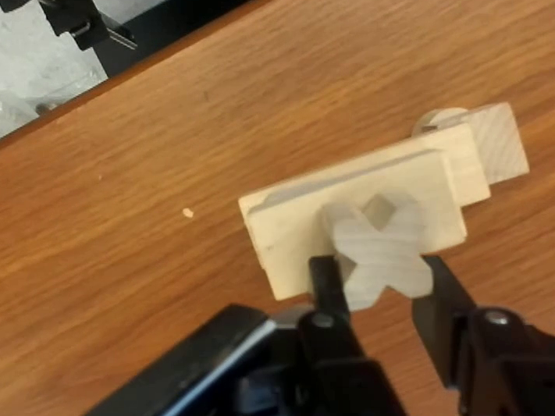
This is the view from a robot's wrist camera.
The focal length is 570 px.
(1) Estimate the camera's range to pixel (466, 138).
1: 4.7 centimeters
2: 21.6 centimeters
3: 10.1 centimeters
4: 46.5 centimeters
Solution: 2: 21.6 centimeters
(2) Between pixel (428, 18) and pixel (48, 397), which is further from where the shot was taken?
1: pixel (428, 18)
2: pixel (48, 397)
Solution: 2: pixel (48, 397)
(3) I want to know how far pixel (192, 131) is from the camera.
1: 29.3 centimeters
2: 136.7 centimeters
3: 13.5 centimeters
4: 63.3 centimeters
Solution: 1: 29.3 centimeters
